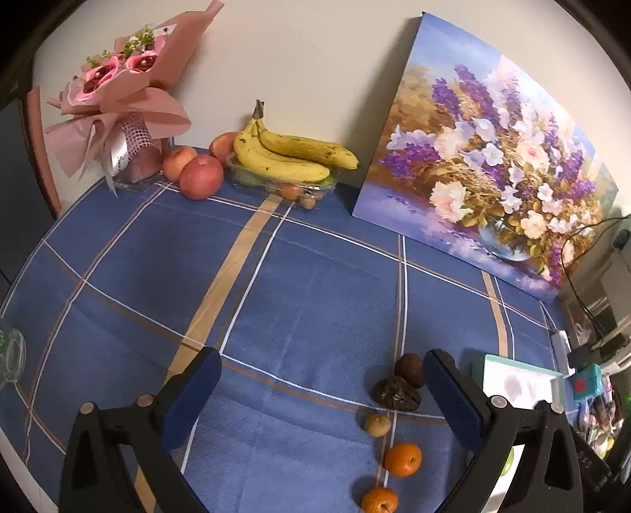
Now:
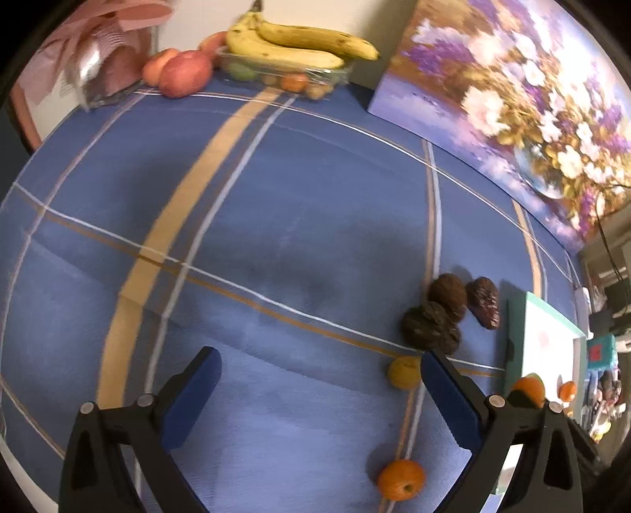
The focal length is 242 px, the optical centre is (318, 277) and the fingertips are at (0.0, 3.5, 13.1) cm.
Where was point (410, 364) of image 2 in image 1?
[380, 419]
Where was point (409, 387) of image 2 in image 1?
[382, 435]
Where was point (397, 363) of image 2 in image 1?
[370, 419]
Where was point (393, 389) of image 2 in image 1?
[369, 437]
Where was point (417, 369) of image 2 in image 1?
[386, 422]
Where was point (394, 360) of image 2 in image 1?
[368, 417]
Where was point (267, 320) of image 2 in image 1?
[277, 392]
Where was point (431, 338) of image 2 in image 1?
[394, 402]
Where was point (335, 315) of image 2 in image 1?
[325, 388]
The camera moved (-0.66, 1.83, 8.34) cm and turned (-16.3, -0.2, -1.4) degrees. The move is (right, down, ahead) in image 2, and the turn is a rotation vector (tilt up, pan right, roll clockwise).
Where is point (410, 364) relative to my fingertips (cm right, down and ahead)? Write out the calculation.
Match in image 1: (380, 419)
Lens distortion: large, but it mostly cancels out here
With the camera's turn undone = (380, 419) rotated by (16.3, 0.2, 1.4) degrees = (372, 339)
Disparity in x = 372 - 410 = -38 px
Pixels from centre = 372 - 318 = 54 px
Depth = (focal length * move right - pixels from centre * move ahead) / disparity = (242 * (-0.66) - 54 * 8.34) / (-38) = (-159.72 - 450.36) / (-38) = -610.08 / (-38) = 16.1 cm
Right of the camera: about 6.8 cm
Down from the camera: about 6.4 cm
Offset = (right, down, depth) - fingertips = (6.8, 6.4, 16.1) - (0.0, 3.5, 13.1) = (6.8, 2.9, 3.0) cm
Between the fingers? no
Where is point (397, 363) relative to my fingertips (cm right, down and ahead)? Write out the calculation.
Match in image 1: (370, 419)
Lens distortion: large, but it mostly cancels out here
With the camera's turn undone = (370, 419) rotated by (16.3, 0.2, 1.4) degrees = (363, 339)
Disparity in x = 363 - 397 = -34 px
Pixels from centre = 363 - 318 = 45 px
Depth = (focal length * move right - pixels from centre * move ahead) / disparity = (242 * (-0.66) - 45 * 8.34) / (-34) = (-159.72 - 375.3) / (-34) = -535.02 / (-34) = 15.7 cm
Right of the camera: about 5.6 cm
Down from the camera: about 6.1 cm
Offset = (right, down, depth) - fingertips = (5.6, 6.1, 15.7) - (0.0, 3.5, 13.1) = (5.6, 2.6, 2.6) cm
Between the fingers? no
